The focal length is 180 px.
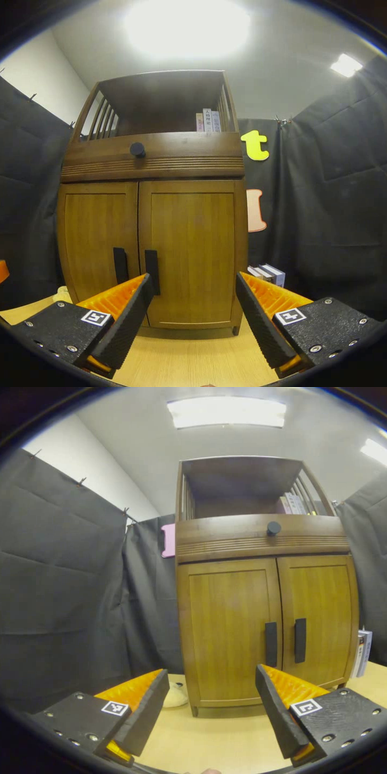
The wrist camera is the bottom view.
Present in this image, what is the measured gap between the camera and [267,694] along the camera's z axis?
0.076 metres

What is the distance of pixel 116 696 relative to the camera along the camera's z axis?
0.070 m

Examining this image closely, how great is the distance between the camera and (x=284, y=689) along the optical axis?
2.77 inches

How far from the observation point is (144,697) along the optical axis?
7.4 cm

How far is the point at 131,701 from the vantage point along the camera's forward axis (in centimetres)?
6.7

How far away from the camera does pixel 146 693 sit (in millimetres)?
81
